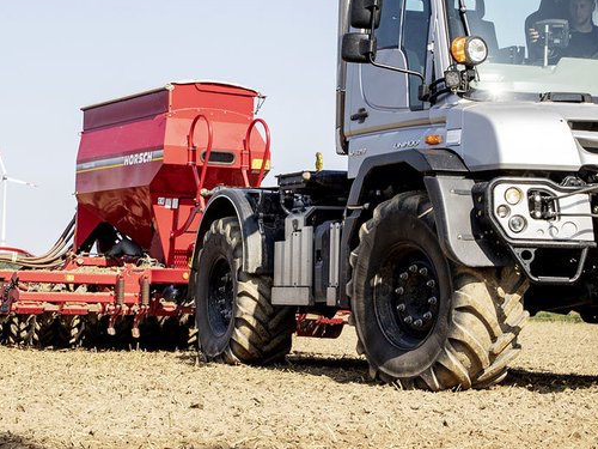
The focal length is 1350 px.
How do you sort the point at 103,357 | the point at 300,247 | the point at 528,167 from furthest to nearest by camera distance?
the point at 103,357 → the point at 300,247 → the point at 528,167

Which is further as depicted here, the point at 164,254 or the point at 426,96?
the point at 164,254

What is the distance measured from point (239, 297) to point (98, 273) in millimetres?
3517

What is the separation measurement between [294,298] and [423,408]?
3592 millimetres

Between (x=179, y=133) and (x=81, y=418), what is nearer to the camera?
(x=81, y=418)

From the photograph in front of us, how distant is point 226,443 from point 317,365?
6.11m

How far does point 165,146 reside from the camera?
52.2ft

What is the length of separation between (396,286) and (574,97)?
1960 millimetres

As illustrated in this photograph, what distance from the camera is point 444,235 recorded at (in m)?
9.13

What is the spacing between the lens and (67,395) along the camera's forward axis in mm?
9507

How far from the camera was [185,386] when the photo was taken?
10350 mm

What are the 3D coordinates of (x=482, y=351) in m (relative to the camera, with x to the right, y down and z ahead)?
(1.25, 0.86, 9.20)

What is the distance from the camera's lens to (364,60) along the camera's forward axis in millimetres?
10173

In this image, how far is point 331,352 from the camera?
17.4 metres

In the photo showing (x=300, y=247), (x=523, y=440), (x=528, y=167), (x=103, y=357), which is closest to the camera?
(x=523, y=440)

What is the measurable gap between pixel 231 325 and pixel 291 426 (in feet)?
16.6

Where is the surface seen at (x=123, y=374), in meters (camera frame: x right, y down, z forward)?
(-1.50, 1.28, 11.67)

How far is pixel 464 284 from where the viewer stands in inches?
363

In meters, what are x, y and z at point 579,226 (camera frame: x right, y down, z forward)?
(1.91, 0.02, 9.16)

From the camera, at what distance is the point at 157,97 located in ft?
53.9

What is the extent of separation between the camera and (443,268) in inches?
372

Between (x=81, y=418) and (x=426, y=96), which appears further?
(x=426, y=96)

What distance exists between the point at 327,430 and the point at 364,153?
3878 mm
